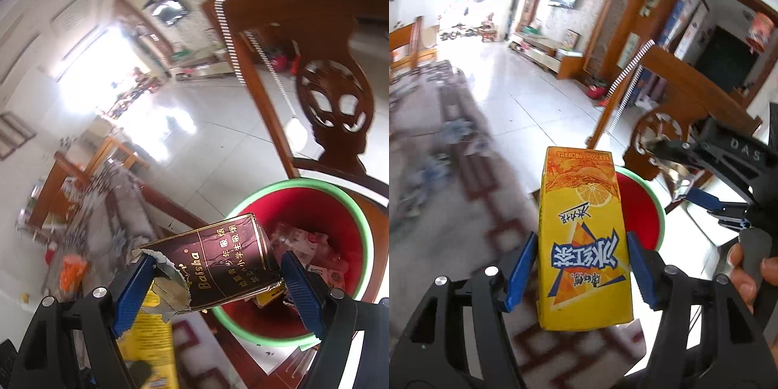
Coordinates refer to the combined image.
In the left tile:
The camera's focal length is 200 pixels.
[request] Of the dark brown Baisha cigarette pack at [225, 259] and the spot at [287, 112], which one is farther from the camera?
[reply] the spot at [287, 112]
[request] distance from the dark brown Baisha cigarette pack at [225, 259] to the bin at [366, 230]? Give it in cm. Round it.
[reply] 20 cm
[request] From where this photo was taken, how far away is the spot at [234, 246]? Give it in cm. Round it.
[reply] 11 cm
[request] Can you estimate how far the spot at [197, 306] is from the spot at [260, 111]? Give it in cm. Round it.
[reply] 45 cm
[request] Of the carved wooden chair at [334, 115] and the spot at [336, 68], which lies nearer to the camera?
[reply] the spot at [336, 68]
[request] Which is more close to camera, the carton at [154, 340] or the bin at [366, 230]?
[reply] the carton
